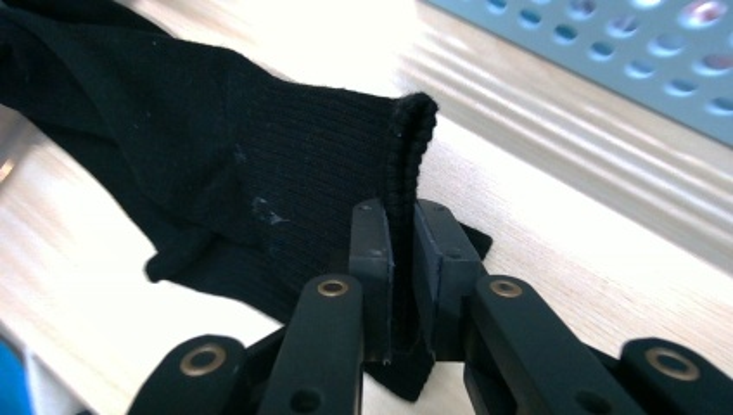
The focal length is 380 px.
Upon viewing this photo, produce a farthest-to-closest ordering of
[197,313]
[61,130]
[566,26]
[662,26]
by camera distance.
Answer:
[61,130], [197,313], [566,26], [662,26]

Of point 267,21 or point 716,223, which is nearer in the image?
point 716,223

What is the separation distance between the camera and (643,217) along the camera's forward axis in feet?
0.496

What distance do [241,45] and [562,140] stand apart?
0.162 meters

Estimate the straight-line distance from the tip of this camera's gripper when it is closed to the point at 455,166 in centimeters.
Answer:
6.6

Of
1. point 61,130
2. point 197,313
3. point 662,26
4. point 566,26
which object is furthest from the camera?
point 61,130

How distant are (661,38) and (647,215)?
0.067 metres

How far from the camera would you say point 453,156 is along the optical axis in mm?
167

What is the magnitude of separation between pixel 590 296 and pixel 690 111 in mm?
81

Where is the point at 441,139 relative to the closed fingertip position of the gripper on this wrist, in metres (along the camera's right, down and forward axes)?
(0.025, -0.037, 0.057)

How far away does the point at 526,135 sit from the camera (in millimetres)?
164

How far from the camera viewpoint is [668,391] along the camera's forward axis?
5.0 centimetres

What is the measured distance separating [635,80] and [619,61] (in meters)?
0.011

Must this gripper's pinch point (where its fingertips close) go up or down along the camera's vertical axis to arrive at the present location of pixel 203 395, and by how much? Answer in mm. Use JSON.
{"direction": "down", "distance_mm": 18}

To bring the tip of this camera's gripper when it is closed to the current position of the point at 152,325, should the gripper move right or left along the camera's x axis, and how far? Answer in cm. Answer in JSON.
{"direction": "left", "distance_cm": 10.7}

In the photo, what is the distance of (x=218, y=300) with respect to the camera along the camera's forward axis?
0.560ft

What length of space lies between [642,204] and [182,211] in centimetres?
19.7

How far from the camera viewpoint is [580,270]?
15.1 cm

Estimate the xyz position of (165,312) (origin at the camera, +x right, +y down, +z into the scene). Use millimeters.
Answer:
(-93, 49, 173)

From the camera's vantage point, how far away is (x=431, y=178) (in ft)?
0.547

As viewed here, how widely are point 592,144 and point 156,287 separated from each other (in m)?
0.206

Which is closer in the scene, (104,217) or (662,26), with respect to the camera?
(662,26)

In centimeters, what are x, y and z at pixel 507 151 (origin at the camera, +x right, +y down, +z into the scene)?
(6.2, -2.4, 16.4)

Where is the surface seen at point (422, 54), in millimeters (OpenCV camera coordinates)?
(27, -72, 177)

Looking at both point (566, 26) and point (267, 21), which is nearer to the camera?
point (566, 26)

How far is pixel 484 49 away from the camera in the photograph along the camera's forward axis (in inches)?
6.82

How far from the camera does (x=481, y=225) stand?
160 mm
